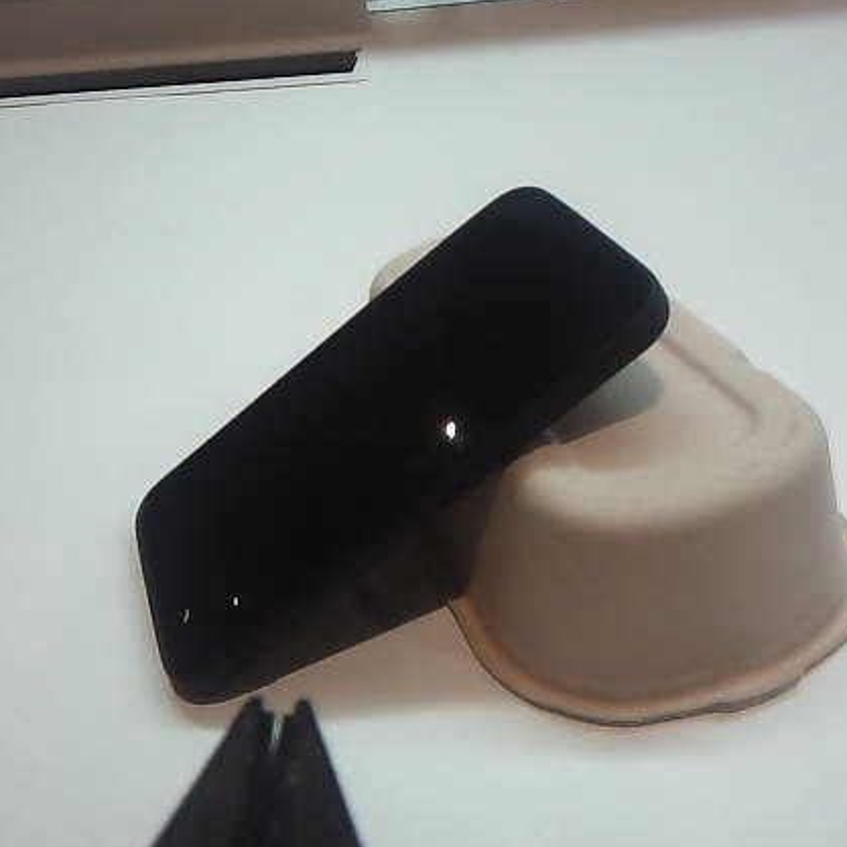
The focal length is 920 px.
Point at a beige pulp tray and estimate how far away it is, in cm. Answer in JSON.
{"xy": [671, 525], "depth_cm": 21.3}
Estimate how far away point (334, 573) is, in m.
0.23
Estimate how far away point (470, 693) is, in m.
0.24
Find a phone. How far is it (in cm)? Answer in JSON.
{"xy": [397, 427], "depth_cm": 24.7}
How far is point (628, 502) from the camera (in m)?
0.21
